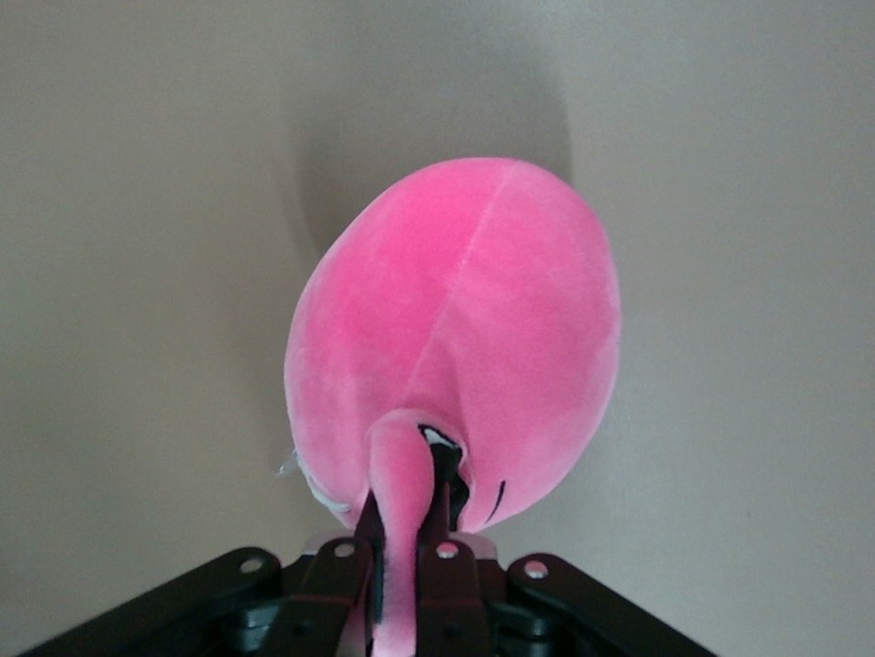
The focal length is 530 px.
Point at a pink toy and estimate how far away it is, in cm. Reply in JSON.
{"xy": [460, 311], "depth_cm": 17.8}
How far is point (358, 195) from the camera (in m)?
0.315
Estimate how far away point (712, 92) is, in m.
0.267
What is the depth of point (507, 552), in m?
0.426
